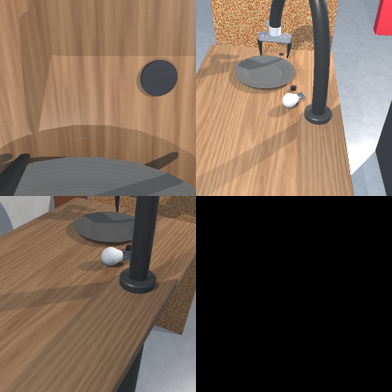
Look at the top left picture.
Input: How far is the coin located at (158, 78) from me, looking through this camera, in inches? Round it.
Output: 5
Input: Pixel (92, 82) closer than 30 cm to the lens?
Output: Yes
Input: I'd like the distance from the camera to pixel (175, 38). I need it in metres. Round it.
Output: 0.11
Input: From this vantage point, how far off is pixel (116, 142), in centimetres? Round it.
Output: 13
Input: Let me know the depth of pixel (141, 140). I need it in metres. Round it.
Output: 0.13
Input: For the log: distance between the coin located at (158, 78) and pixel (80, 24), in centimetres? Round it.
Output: 5
